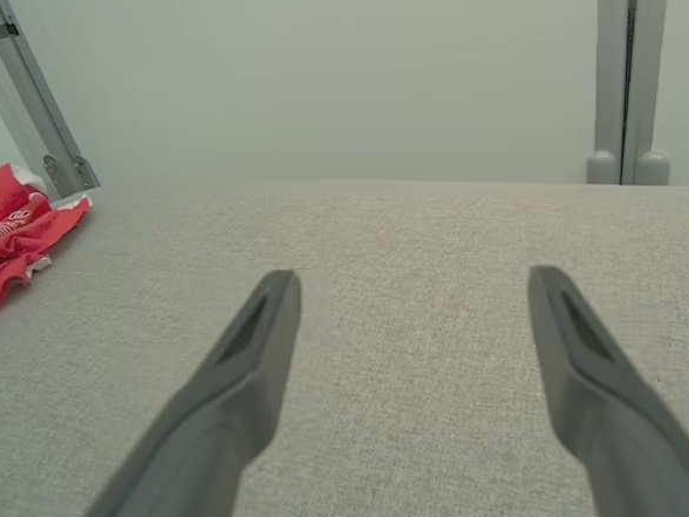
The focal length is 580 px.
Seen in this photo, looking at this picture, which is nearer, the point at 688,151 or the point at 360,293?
the point at 360,293

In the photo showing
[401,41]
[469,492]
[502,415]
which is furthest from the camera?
[401,41]

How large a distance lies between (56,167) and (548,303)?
1.194 meters

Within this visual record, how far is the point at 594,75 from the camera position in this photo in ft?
2.326

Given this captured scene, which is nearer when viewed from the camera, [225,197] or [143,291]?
[143,291]

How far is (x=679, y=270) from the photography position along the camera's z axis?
0.332 metres

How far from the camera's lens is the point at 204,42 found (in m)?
0.912

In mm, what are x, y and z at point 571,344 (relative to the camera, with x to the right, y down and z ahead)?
(35, 13, 87)

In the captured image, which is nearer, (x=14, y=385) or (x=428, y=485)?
(x=428, y=485)

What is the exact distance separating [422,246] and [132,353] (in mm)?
203

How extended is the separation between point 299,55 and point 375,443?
70.4 centimetres

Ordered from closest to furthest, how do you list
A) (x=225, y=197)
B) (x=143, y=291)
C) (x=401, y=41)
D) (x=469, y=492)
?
1. (x=469, y=492)
2. (x=143, y=291)
3. (x=225, y=197)
4. (x=401, y=41)

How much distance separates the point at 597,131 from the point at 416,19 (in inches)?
11.27

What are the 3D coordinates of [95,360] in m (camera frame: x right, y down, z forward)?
(-0.157, 0.065, 0.384)

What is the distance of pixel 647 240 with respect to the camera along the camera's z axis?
0.365m

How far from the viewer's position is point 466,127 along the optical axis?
819mm

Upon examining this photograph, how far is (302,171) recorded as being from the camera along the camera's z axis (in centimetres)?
98.4

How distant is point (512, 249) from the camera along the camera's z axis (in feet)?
1.270

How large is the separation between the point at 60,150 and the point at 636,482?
1239 mm

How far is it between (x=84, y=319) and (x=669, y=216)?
1.375 feet

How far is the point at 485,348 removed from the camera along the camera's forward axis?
0.312 m

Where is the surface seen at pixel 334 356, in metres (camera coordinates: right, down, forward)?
(-0.005, 0.056, 0.334)

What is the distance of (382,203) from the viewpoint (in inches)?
19.03
